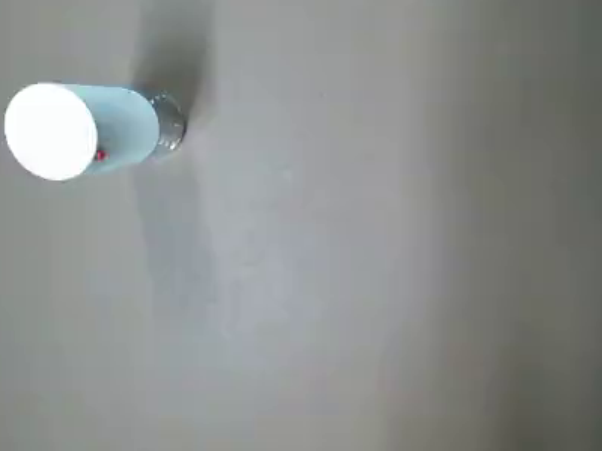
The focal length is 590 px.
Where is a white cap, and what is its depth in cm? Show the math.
Location: (47, 124)
Endpoints: (51, 83), (51, 179)
Apparent size = 179 - 83 = 96 px
Actual size ≈ 5.9 cm
Distance from the camera = focal length · actual size / apparent size = 590 · 5.9 / 96 = 36.3 cm
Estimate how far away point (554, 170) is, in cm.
53.4
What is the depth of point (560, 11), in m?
0.496
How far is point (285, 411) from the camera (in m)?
0.613
